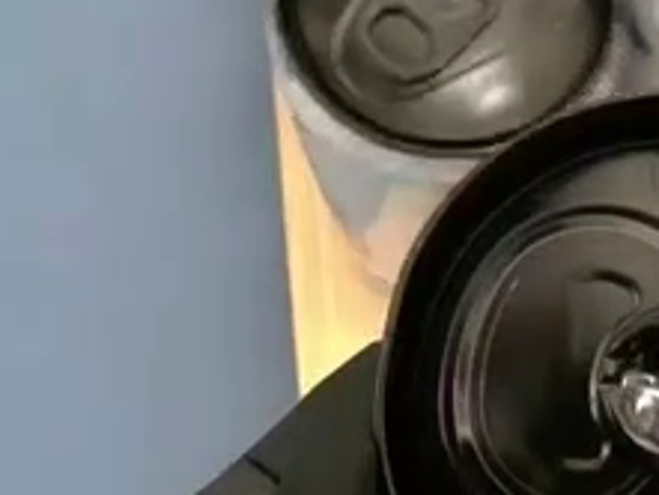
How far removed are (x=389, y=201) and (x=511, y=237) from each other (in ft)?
0.256

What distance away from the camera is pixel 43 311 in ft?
1.133

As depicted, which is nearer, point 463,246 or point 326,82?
point 463,246

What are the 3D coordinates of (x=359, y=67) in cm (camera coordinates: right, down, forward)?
(0.5, -2.7, 14.7)

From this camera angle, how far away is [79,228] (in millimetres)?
352

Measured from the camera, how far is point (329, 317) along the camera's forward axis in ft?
0.955

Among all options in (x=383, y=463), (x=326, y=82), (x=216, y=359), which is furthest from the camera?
(x=216, y=359)

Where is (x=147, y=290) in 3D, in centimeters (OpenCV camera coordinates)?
(-5.7, 1.4, 34.3)

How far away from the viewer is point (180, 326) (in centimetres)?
33.9

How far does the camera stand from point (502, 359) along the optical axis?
0.085 meters

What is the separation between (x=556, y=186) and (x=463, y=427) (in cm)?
2.3

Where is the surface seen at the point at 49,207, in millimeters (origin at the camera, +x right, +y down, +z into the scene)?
(-90, -14, 355)

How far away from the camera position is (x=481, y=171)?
8.5cm

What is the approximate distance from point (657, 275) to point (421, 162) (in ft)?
0.212

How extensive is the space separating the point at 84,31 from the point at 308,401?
305 mm

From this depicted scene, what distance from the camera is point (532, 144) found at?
0.085 metres

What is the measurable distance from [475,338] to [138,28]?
0.306 metres

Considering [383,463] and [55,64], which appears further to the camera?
[55,64]

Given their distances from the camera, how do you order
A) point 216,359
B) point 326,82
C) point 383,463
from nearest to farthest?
1. point 383,463
2. point 326,82
3. point 216,359

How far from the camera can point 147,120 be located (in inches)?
14.14

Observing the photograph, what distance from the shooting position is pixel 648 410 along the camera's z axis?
7.8 centimetres

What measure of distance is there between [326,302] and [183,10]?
137mm

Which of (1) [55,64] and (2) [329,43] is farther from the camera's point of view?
(1) [55,64]
